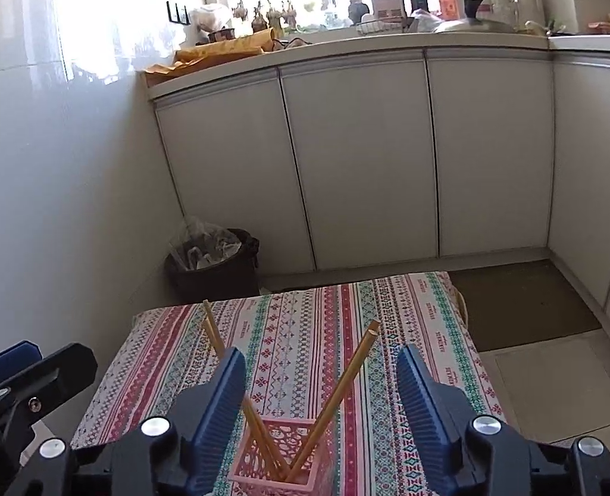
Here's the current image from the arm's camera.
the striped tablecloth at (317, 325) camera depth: 59.3 centimeters
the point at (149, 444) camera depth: 6.8 centimeters
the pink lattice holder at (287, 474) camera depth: 30.7 centimeters
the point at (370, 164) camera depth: 102.9 centimeters
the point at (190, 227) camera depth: 114.8 centimeters
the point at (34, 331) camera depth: 51.1 centimeters
